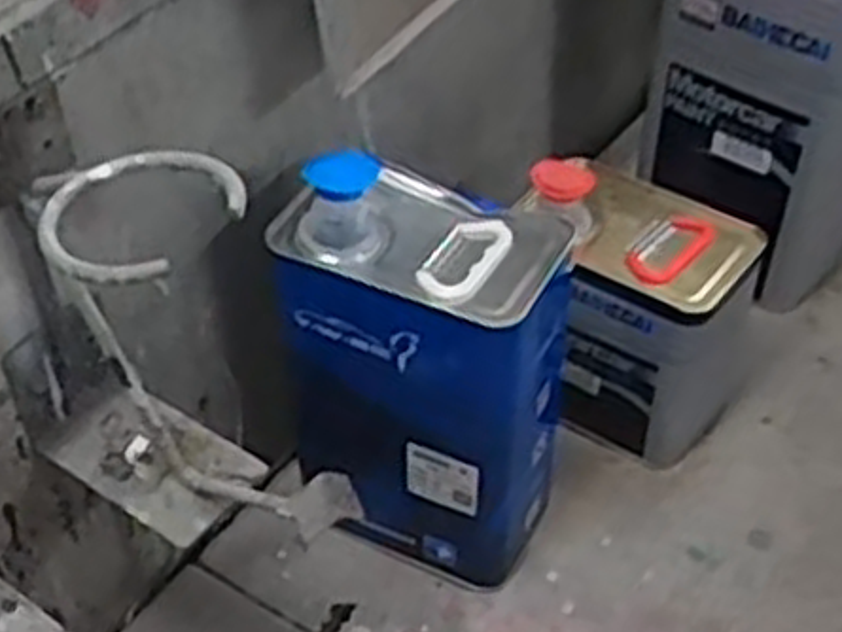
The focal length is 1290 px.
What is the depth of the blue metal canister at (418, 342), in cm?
85.6
